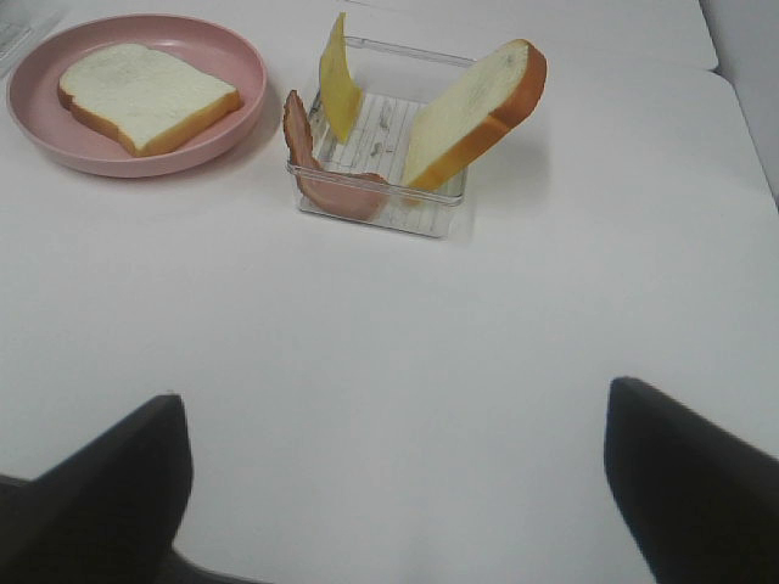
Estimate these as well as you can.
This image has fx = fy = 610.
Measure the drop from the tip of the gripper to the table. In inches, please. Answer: 9
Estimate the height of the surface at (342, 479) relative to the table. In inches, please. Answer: 0
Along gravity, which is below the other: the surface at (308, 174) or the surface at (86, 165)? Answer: surface at (86, 165)
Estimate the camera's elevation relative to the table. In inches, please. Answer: 14
